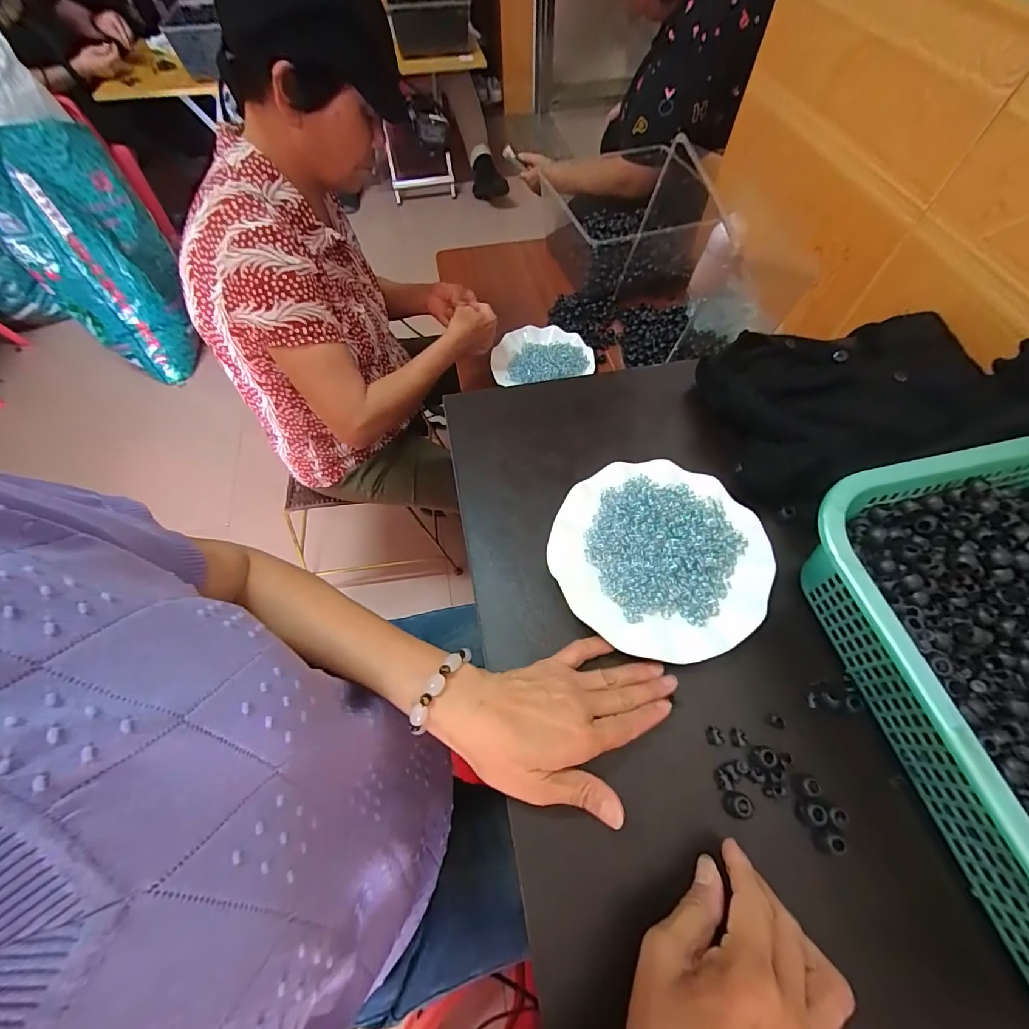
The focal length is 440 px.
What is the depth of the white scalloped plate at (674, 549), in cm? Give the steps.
Opposite edges: (547, 561), (776, 561)
Physical size ≈ 20.3 cm
Size in pixels = 776 − 547 = 229 px
Depth = focal length × physical size / size in pixels = 440 × 20.3 / 229 = 39.0 cm
